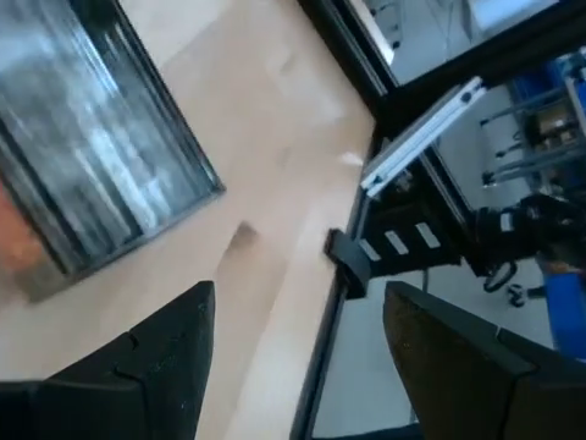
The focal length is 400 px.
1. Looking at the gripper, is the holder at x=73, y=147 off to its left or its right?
Left, that's it.
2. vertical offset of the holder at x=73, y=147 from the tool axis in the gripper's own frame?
Shift 3.9 cm up.
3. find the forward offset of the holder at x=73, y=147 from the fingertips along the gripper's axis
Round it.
Roughly 1 centimetre ahead of the tips.
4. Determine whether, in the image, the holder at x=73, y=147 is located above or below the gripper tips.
In the image, the holder at x=73, y=147 is above the gripper tips.
